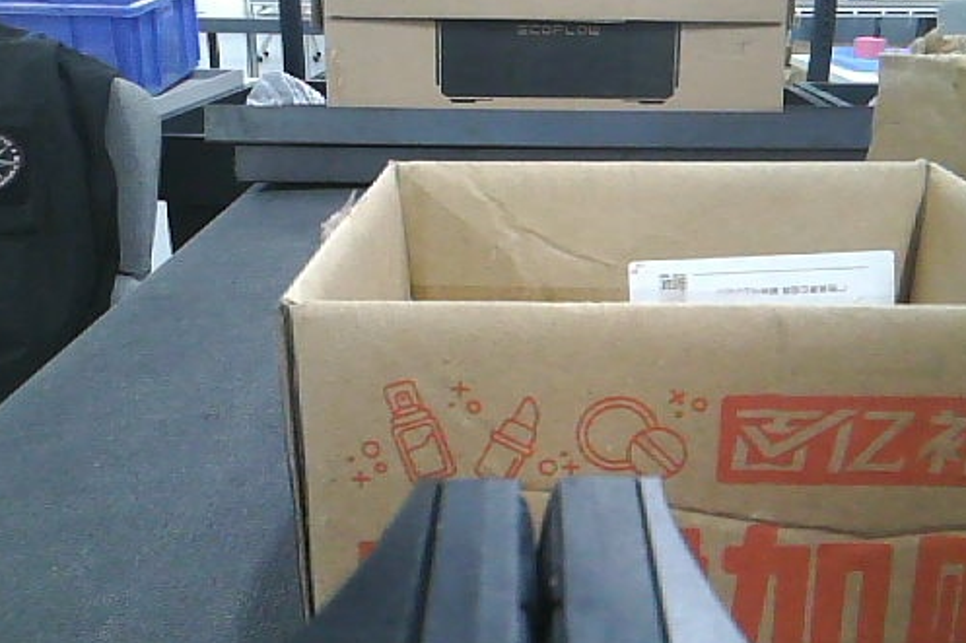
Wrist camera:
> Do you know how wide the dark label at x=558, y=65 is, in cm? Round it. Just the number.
8
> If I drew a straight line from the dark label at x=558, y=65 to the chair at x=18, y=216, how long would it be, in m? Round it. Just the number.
0.58
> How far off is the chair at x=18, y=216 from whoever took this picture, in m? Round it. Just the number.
0.98
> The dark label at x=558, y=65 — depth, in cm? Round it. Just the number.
103
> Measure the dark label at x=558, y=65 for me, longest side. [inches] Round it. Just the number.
10
